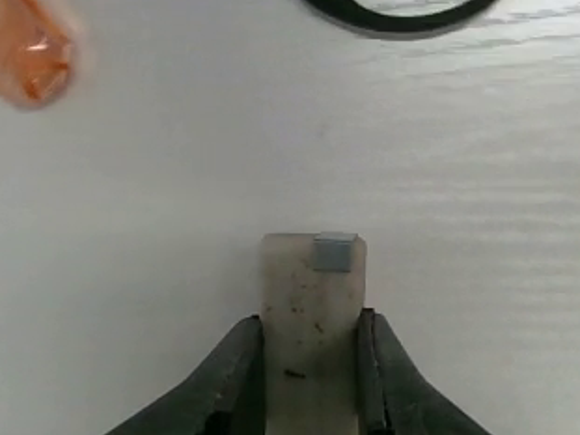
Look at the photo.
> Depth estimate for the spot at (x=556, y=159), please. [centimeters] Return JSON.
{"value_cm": 16.1}
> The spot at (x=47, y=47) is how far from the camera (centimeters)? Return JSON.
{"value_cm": 16.9}
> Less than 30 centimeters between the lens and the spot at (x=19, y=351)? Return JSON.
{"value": true}
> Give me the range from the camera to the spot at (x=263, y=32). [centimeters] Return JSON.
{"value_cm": 16.7}
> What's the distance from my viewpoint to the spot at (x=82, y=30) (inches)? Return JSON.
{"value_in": 6.8}
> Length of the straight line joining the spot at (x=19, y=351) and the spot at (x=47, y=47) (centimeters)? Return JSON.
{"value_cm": 7.2}
